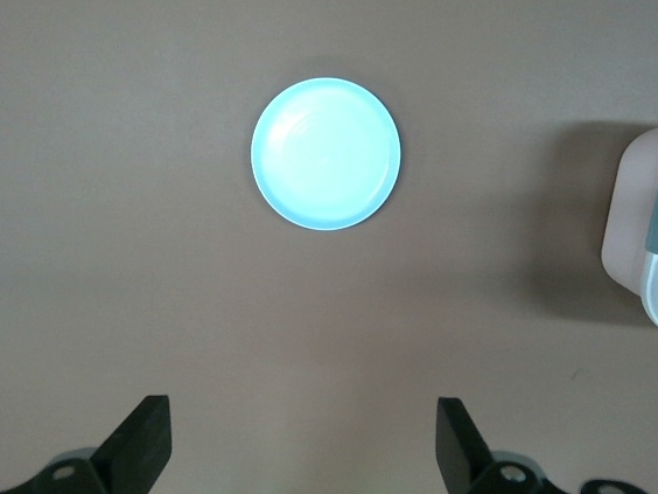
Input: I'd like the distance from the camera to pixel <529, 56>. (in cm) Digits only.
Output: 54.0
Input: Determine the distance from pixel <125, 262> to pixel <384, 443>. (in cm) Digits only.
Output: 45.0
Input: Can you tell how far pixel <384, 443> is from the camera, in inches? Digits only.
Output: 25.8
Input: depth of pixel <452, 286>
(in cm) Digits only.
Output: 60.2
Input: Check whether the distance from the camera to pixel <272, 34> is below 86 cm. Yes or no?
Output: Yes.
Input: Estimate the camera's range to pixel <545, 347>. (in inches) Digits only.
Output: 24.1
